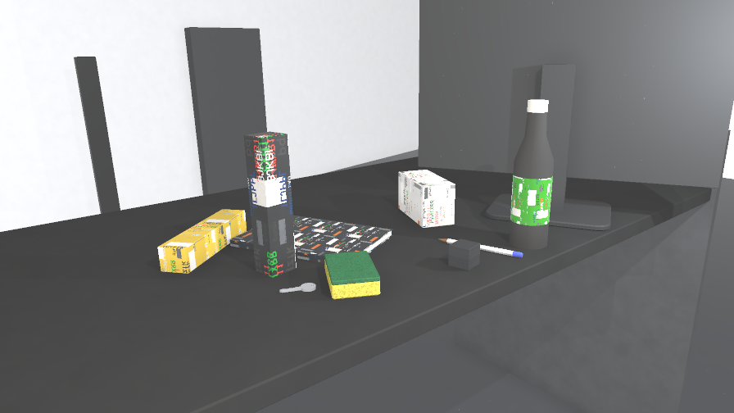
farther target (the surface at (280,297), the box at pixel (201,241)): The box at pixel (201,241)
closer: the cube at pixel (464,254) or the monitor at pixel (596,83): The cube
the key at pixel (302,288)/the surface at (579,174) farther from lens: The surface at (579,174)
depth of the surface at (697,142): 86 centimetres
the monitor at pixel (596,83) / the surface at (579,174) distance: 17 centimetres
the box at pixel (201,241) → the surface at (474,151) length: 56 centimetres
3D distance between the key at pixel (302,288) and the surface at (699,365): 168 centimetres
